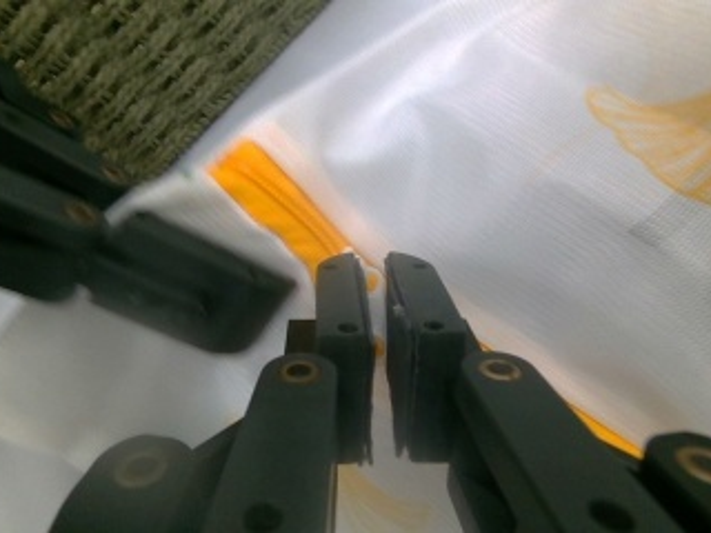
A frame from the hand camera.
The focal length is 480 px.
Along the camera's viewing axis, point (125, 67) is 0.189 meters out.
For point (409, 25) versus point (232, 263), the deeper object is point (409, 25).
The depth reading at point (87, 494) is 0.051 meters.
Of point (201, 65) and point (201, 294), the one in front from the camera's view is point (201, 294).
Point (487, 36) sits 0.186 meters from the camera.
